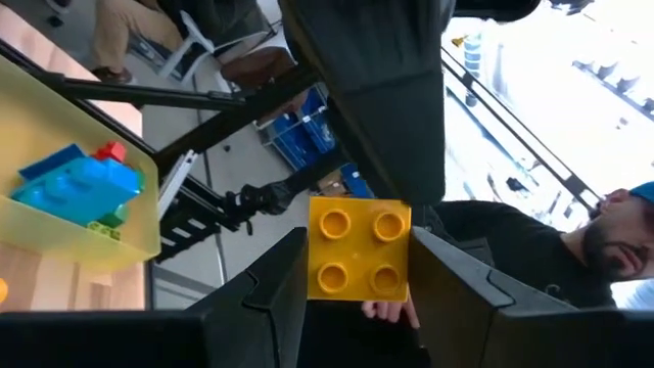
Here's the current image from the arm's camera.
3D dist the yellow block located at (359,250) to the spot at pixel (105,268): 44 centimeters
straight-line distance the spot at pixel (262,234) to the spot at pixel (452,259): 330 centimeters
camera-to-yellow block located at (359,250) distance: 10 centimeters
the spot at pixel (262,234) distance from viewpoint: 327 centimeters
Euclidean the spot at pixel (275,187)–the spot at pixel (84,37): 210 centimeters
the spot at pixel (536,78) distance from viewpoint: 272 centimeters
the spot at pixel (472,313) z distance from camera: 6 centimeters
